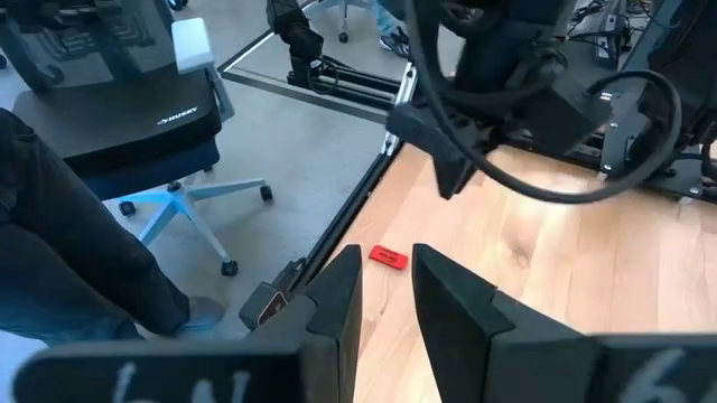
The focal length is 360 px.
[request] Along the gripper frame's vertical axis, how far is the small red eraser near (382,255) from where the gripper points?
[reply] 182 millimetres down
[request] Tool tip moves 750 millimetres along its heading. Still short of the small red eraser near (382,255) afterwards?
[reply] no
